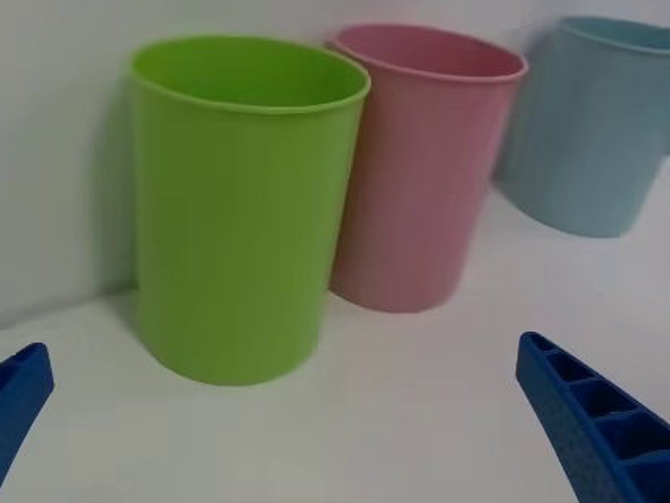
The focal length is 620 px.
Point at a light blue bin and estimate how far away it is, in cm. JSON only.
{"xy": [590, 128], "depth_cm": 67.6}
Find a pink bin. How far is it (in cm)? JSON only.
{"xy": [433, 124], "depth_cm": 47.1}
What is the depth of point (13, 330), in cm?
48.8
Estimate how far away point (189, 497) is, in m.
0.374
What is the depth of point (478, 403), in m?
0.465
